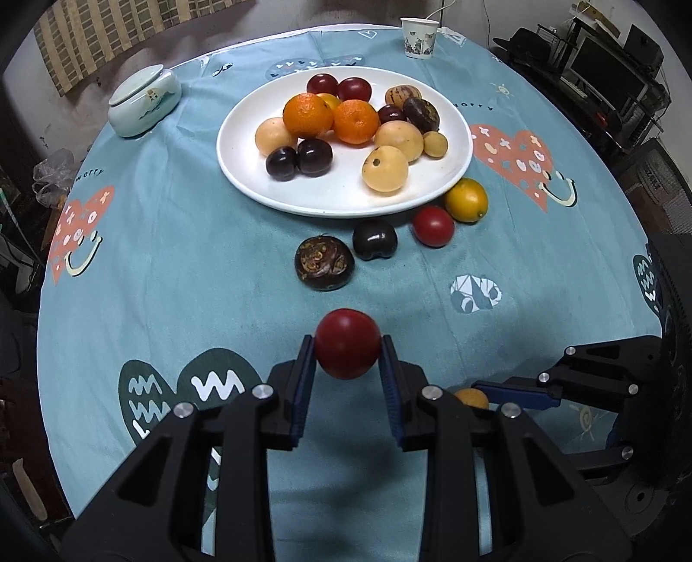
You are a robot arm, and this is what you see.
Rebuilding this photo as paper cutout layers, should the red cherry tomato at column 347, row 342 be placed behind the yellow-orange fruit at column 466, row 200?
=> no
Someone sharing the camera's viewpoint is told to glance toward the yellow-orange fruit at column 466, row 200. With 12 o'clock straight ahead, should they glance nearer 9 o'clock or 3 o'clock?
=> 3 o'clock
